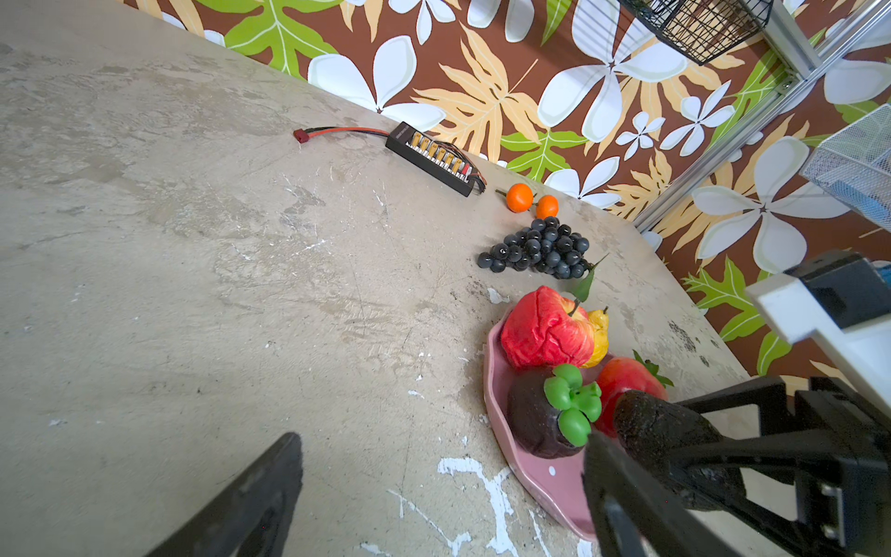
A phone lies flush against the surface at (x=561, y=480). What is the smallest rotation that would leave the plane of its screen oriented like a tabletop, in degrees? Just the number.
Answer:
1
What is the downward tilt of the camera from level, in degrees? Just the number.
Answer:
40
